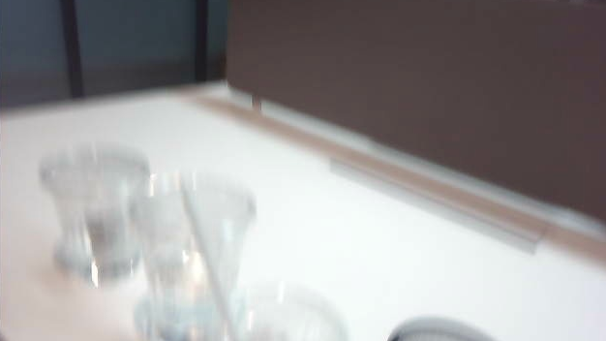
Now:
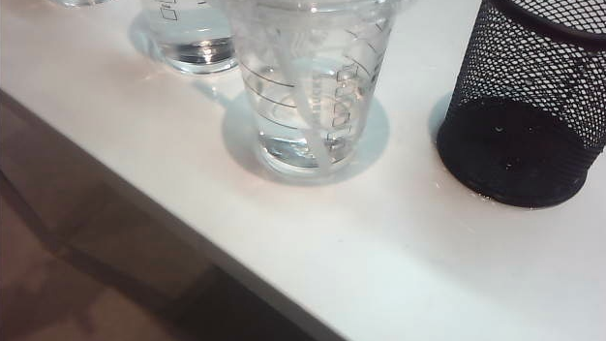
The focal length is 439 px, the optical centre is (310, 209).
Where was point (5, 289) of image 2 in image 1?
out of view
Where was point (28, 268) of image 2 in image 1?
out of view
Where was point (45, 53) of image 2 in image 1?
[63, 329]
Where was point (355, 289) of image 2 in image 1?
out of view
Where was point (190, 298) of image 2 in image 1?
out of view
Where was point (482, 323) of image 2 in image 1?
out of view
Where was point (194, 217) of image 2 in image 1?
out of view
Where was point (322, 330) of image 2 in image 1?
out of view
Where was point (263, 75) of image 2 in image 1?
out of view
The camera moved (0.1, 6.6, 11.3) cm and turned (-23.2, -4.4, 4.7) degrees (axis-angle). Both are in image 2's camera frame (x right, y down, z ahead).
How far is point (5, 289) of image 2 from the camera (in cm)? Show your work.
Match in image 1: out of view, so can't triangulate
Depth by eye ~ 87.3 cm
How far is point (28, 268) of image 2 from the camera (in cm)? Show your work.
Match in image 1: out of view, so can't triangulate
Depth by eye ~ 89.8 cm
